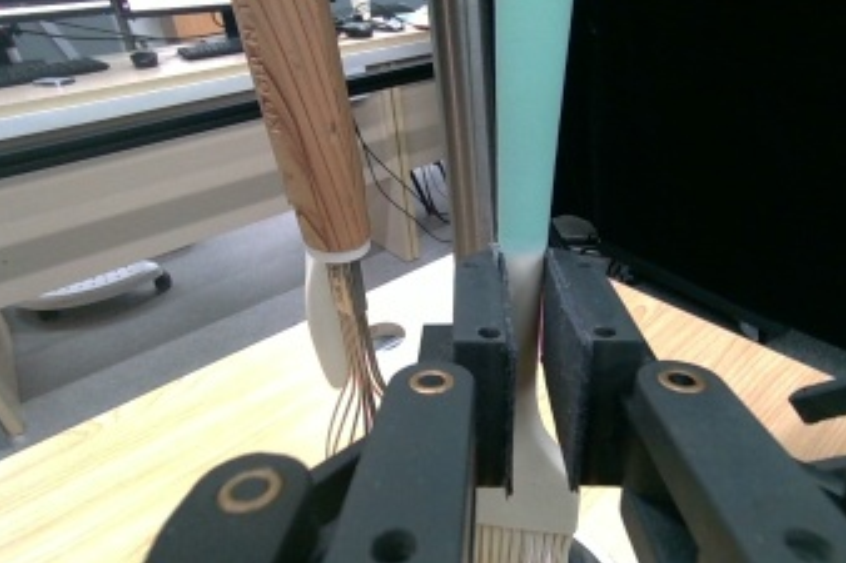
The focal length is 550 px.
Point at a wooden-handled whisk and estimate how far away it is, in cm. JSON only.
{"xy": [284, 13], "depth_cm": 10.3}
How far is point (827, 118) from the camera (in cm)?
87.2
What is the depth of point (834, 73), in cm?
84.4
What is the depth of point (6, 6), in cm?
127.2
